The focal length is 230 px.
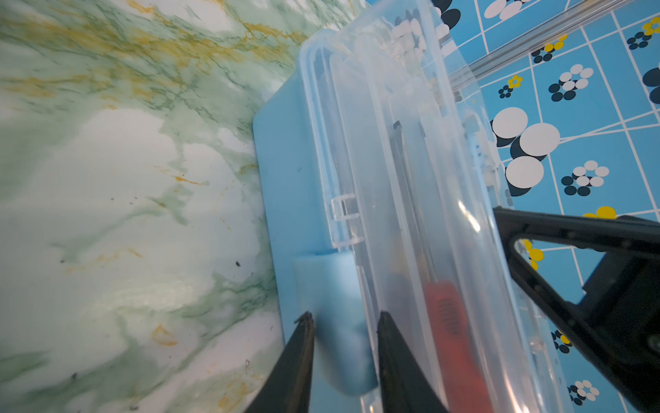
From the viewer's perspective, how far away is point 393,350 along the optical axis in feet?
0.24

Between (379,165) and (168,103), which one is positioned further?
(168,103)

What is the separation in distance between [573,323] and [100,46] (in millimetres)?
249

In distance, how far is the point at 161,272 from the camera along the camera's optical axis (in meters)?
0.11

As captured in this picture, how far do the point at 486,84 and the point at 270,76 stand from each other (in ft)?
2.23

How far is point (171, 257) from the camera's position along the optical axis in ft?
0.38

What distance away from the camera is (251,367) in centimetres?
13.1

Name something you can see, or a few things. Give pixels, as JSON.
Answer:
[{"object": "blue side latch", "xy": [332, 286]}, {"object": "orange-handled screwdriver", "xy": [449, 322]}]

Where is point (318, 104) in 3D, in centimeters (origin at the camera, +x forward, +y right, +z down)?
(11.6, -1.3, -4.1)

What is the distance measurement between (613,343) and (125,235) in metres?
0.21

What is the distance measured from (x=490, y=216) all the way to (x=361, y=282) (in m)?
0.06

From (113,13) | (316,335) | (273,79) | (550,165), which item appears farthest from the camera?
(550,165)

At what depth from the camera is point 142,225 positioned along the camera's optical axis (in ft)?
0.36

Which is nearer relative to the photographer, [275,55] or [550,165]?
[275,55]

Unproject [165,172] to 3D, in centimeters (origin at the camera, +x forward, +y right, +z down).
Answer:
(12.2, -9.5, -0.9)

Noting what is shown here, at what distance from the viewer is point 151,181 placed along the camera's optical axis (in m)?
0.12

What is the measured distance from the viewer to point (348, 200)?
10.8 cm

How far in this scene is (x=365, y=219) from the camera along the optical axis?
106mm
